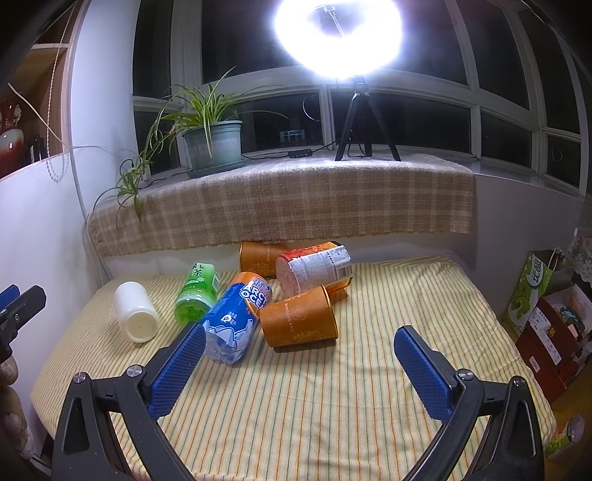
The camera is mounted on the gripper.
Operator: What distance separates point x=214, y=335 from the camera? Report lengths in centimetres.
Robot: It's 23.4 cm away.
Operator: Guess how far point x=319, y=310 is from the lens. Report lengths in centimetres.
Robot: Approximately 25.3 cm.
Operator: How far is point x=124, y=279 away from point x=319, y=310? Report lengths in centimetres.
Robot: Just about 53.6 cm.
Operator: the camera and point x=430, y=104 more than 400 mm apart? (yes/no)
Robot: yes
